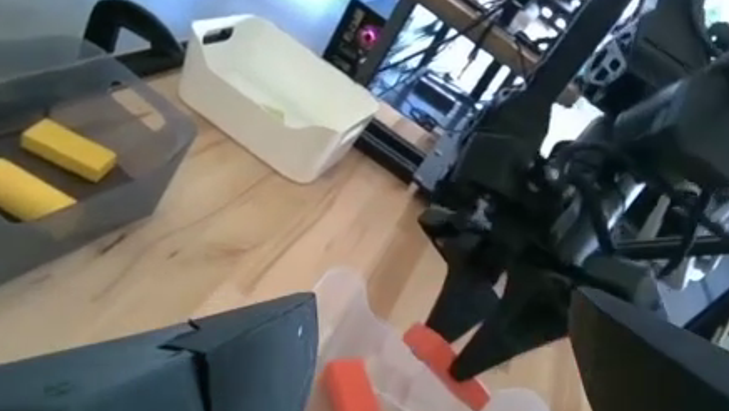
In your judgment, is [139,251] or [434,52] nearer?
[139,251]

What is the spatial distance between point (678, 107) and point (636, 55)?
0.085 meters

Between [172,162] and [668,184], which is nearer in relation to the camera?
[668,184]

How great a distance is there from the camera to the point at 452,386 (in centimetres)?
32.5

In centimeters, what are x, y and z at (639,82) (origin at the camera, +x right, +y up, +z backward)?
(17.9, 7.9, -34.1)

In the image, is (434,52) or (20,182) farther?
(434,52)

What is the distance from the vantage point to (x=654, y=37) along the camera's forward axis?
1.177ft

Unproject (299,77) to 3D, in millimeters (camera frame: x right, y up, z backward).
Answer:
(-78, 156, -673)

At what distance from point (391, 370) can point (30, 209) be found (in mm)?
292

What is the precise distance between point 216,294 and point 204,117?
242 mm

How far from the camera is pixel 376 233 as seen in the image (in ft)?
1.959

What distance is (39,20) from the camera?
2128 millimetres

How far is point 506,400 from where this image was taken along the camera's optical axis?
40.3cm

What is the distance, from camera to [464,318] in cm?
34.3

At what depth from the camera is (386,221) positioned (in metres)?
0.624

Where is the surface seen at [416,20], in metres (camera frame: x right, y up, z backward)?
(0.197, 0.688, -2.030)

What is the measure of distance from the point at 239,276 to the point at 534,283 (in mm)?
252

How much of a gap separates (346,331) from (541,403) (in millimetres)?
157

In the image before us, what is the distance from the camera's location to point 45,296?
1.182 ft

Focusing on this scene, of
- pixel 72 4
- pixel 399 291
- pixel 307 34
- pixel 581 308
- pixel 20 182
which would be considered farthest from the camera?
pixel 307 34

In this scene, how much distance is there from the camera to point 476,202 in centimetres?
36.2

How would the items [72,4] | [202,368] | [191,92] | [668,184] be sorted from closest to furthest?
[202,368]
[668,184]
[191,92]
[72,4]

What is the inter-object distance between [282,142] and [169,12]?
2451 mm
